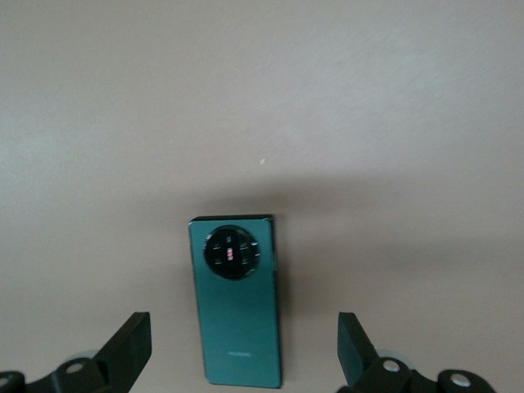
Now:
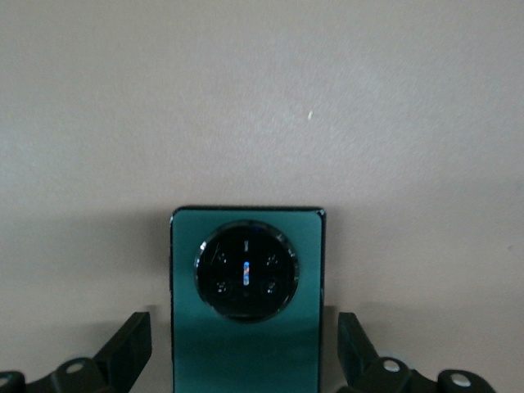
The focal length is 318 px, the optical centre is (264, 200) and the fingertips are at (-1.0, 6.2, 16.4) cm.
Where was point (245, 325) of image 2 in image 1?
[232, 281]
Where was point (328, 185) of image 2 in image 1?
[276, 201]
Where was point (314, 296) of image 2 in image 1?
[268, 268]
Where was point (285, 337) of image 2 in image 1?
[254, 289]
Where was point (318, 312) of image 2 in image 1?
[271, 277]
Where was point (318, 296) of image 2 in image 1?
[270, 266]
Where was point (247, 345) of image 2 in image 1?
[234, 292]
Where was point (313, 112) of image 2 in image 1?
[265, 159]
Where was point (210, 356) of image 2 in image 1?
[215, 298]
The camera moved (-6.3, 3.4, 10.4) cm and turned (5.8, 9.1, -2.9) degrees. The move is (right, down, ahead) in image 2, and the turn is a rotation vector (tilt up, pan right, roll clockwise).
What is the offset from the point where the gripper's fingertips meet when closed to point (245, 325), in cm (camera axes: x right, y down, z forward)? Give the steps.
Match in image 1: (232, 281)
Lens distortion: small
Corrected for the turn = (232, 281) rotated by (-5.8, -9.1, 2.9) degrees = (173, 316)
Parallax in x = 173 - 245 = -72 px
Pixels from centre = 173 - 264 = -91 px
Depth = (focal length * move right - pixels from centre * move ahead) / parallax = (318 * (-6.3) - (-91) * 10.4) / (-72) = (-2003.4 - (-946.4)) / (-72) = -1057 / (-72) = 14.7 cm
Right of the camera = (x - centre x) * depth / focal length = (245 - 264) * 14.7 / 318 = -0.9 cm
Down from the camera = (y - centre y) * depth / focal length = (325 - 200) * 14.7 / 318 = 5.8 cm
Offset = (right, down, depth) - fingertips = (-0.9, 5.8, 14.7) - (-1.0, 6.2, 16.4) = (0.1, -0.4, -1.7) cm
Would the fingertips close on that exact spot? yes
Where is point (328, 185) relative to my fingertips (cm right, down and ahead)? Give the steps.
Match in image 1: (276, 201)
Lens distortion: small
Corrected for the turn = (276, 201) rotated by (-5.8, -9.1, 2.9) degrees = (224, 233)
Parallax in x = 224 - 328 = -104 px
Pixels from centre = 224 - 264 = -40 px
Depth = (focal length * move right - pixels from centre * move ahead) / parallax = (318 * (-6.3) - (-40) * 10.4) / (-104) = (-2003.4 - (-416)) / (-104) = -1587.4 / (-104) = 15.3 cm
Right of the camera = (x - centre x) * depth / focal length = (328 - 264) * 15.3 / 318 = 3.1 cm
Down from the camera = (y - centre y) * depth / focal length = (185 - 200) * 15.3 / 318 = -0.7 cm
Offset = (right, down, depth) - fingertips = (3.1, -0.7, 15.3) - (-1.0, 6.2, 16.4) = (4.1, -6.9, -1.1) cm
Would the fingertips close on that exact spot? no
